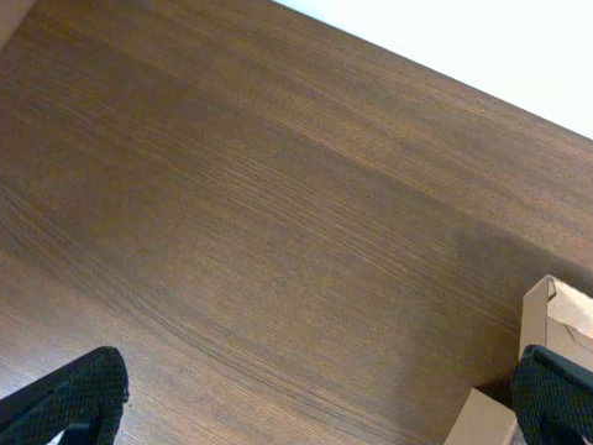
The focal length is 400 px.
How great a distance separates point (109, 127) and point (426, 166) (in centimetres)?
38.5

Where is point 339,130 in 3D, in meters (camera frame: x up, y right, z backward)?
(0.110, 0.052, -0.479)

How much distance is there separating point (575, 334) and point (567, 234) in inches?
4.44

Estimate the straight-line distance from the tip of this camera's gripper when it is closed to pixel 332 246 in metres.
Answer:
0.36

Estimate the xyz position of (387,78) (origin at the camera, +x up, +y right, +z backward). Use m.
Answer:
(0.177, 0.113, -0.487)

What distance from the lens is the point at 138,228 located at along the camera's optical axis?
18.69 inches

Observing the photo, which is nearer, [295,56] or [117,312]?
[117,312]

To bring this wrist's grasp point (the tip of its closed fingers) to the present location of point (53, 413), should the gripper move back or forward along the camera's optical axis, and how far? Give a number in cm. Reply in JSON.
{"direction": "back", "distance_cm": 2.1}

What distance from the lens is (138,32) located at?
0.53 meters

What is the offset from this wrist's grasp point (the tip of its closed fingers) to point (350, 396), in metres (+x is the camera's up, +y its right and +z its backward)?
(-0.149, 0.051, -0.323)

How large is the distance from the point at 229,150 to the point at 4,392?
356 mm

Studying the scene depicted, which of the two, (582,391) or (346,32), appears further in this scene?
(346,32)

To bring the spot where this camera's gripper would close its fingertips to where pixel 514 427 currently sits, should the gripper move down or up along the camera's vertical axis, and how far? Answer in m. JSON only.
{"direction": "down", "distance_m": 0.131}

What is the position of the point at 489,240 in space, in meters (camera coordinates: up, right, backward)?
(-0.020, 0.219, -0.438)

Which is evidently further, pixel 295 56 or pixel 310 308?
pixel 295 56

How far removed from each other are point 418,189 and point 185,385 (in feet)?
1.10

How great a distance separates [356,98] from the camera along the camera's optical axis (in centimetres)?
48.5

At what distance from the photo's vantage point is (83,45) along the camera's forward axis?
0.53 meters

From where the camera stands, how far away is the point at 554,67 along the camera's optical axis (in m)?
0.39

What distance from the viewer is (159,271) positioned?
18.21 inches

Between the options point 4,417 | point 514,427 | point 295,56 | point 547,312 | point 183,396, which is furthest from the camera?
point 295,56

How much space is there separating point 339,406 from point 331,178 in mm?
249

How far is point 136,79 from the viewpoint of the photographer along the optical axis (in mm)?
515

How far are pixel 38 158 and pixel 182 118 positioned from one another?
178 millimetres

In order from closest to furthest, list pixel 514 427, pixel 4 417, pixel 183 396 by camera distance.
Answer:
pixel 4 417, pixel 514 427, pixel 183 396

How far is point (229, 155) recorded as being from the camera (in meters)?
0.48

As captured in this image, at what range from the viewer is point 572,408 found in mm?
70
